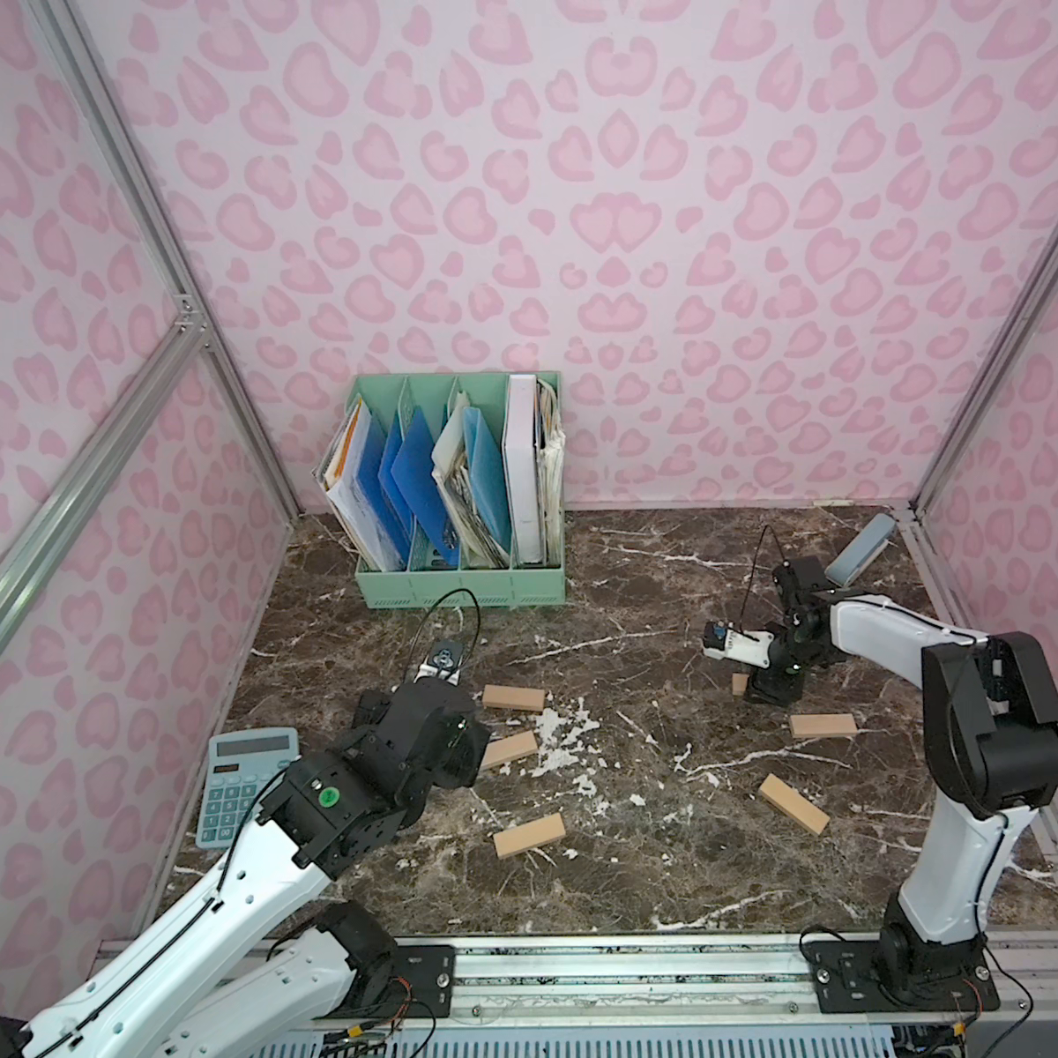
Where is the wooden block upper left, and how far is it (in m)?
(520, 698), 0.986 m
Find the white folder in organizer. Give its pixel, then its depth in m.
(522, 462), 0.961 m
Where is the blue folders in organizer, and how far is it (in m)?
(404, 488), 1.008 m
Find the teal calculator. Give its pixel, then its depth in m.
(232, 756), 0.903 m
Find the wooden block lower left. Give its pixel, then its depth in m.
(548, 830), 0.858 m
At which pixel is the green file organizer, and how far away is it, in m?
(439, 489), 0.973 m
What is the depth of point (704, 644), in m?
0.917
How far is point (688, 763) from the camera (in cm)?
92.1
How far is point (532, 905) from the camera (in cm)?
80.7
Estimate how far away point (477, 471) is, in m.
0.957
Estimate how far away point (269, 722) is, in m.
0.969
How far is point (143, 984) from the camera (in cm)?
41.9
